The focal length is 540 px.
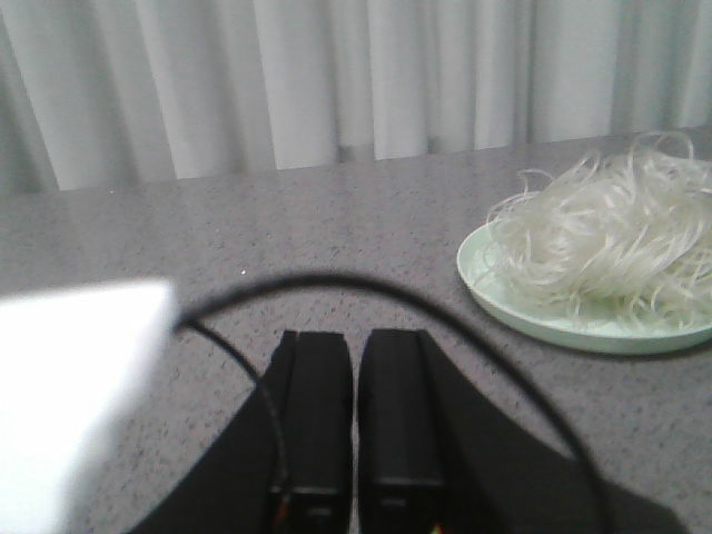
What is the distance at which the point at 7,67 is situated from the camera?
65.8 cm

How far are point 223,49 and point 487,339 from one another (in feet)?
1.700

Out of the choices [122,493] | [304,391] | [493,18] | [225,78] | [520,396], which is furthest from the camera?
[225,78]

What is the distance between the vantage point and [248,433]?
0.078 metres

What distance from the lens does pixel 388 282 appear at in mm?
419

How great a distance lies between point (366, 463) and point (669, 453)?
0.233m

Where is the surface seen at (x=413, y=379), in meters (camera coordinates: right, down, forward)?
(0.010, 0.025, 0.099)

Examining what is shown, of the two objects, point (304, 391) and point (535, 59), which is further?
point (535, 59)

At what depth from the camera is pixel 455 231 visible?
489 mm

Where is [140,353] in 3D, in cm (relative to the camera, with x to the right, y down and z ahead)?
(-14.5, 7.4, 36.7)

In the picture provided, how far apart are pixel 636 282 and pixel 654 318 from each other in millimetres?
26

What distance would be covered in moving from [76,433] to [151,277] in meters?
0.180

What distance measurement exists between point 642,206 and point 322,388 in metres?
0.300

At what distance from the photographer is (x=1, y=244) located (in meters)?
0.568

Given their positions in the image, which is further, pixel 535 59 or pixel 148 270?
pixel 535 59

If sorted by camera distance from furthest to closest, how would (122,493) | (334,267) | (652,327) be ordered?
(334,267)
(652,327)
(122,493)

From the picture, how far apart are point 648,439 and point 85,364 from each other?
0.332 meters

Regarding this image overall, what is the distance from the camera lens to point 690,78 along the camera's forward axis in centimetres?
68.9

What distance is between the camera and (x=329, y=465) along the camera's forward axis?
0.075m

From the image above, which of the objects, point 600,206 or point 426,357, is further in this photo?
point 600,206

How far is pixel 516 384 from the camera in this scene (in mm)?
297

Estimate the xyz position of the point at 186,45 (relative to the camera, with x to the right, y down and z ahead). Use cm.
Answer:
(-20.4, -23.5, 65.5)

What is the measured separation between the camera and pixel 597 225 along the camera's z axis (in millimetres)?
327
